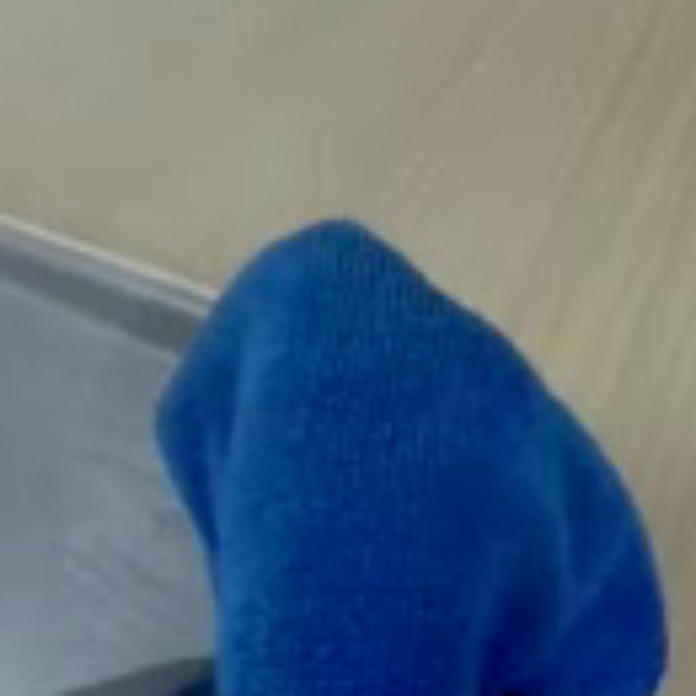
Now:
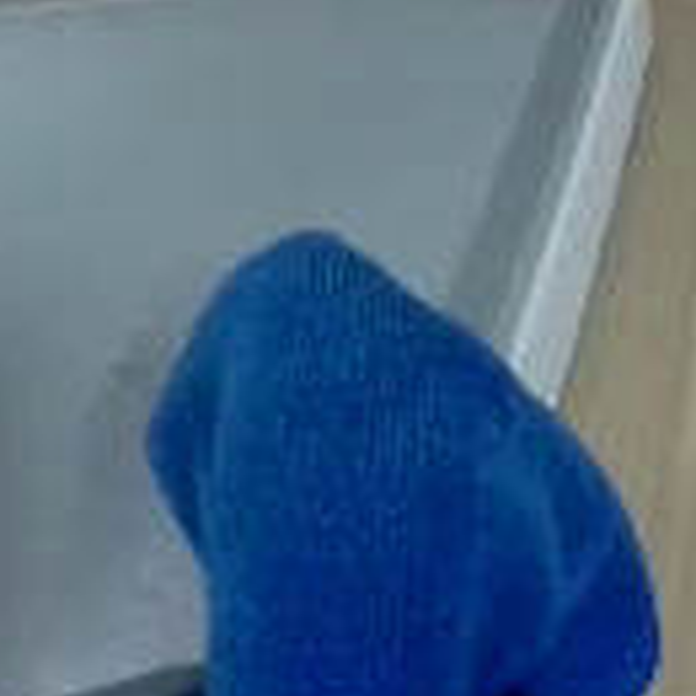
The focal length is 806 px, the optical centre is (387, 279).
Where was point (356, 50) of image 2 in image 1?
[57, 535]
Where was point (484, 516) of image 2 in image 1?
on the gripper
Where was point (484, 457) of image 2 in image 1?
on the gripper
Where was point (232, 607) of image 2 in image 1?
on the gripper
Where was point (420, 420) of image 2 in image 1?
on the gripper
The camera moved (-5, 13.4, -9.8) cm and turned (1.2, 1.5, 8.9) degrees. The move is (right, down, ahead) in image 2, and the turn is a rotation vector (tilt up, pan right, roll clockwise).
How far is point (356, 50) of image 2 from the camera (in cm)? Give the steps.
Same point in image 1: (57, 535)
Lens distortion: too large to triangulate
Depth: about 24.5 cm
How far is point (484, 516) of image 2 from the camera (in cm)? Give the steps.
Same point in image 1: it moves with the camera, so can't triangulate
Depth: about 9.6 cm
